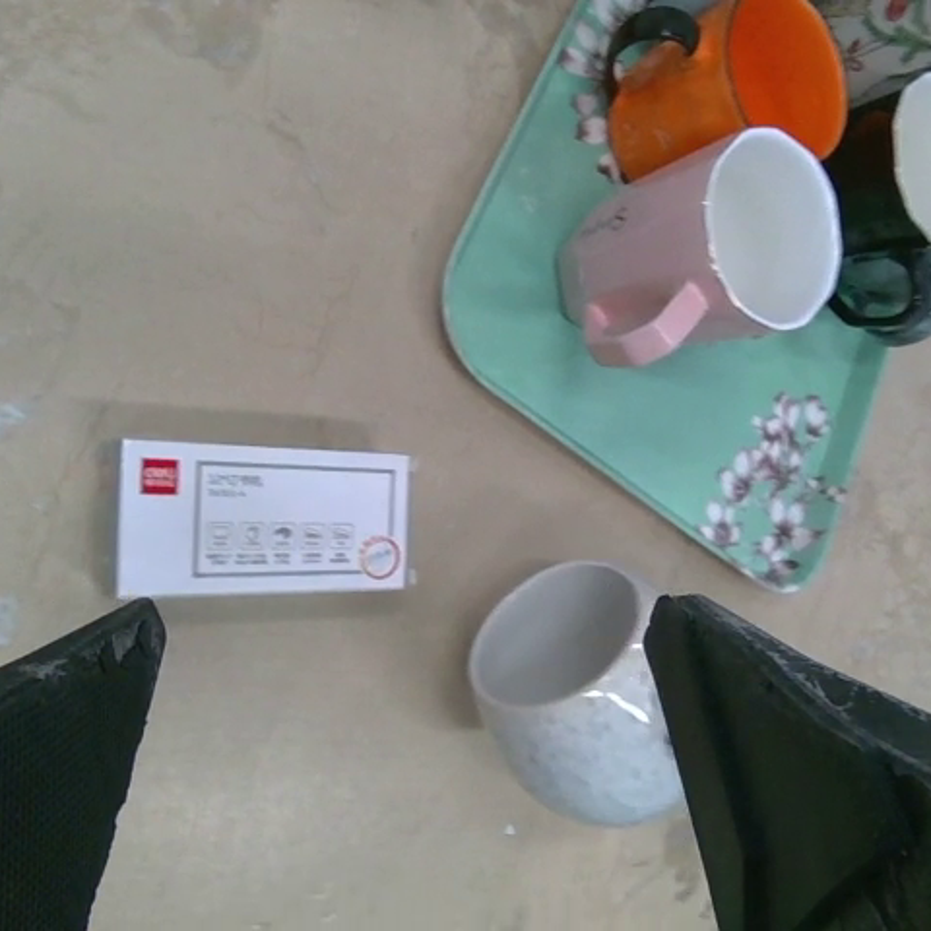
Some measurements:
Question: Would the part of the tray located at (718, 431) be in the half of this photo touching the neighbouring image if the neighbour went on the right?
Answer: yes

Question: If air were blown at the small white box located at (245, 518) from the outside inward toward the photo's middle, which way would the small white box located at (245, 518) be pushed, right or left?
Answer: right

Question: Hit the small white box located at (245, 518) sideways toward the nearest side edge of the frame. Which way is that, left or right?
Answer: left

